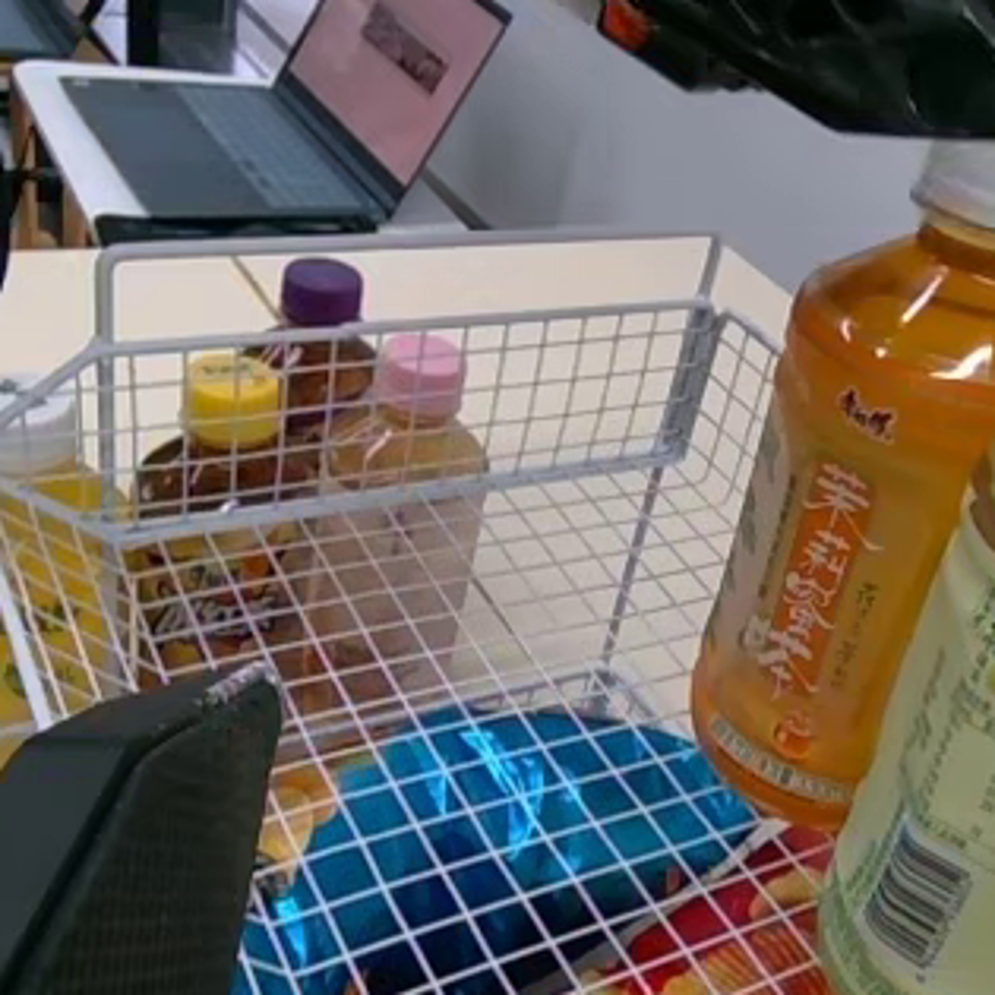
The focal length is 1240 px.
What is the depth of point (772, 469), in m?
0.25
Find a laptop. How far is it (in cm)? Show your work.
Position in the image: (314, 153)
Edges: (136, 200), (501, 6)
Apparent span = √((501 - 136)² + (200 - 6)²) = 413 px
Real span ≈ 37.2 cm
Distance = focal length · real span / apparent span = 1240 · 37.2 / 413 = 111.7 cm
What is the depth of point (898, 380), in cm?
21.4
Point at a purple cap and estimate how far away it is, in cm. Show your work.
Position in the image: (323, 289)
Edges: (282, 292), (361, 292)
Apparent span = 361 - 282 = 79 px
Real span ≈ 2.8 cm
Distance = focal length · real span / apparent span = 1240 · 2.8 / 79 = 43.9 cm
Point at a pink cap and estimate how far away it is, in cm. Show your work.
Position in the image: (421, 377)
Edges: (377, 375), (465, 375)
Apparent span = 465 - 377 = 88 px
Real span ≈ 2.9 cm
Distance = focal length · real span / apparent span = 1240 · 2.9 / 88 = 40.9 cm
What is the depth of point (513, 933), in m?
0.33
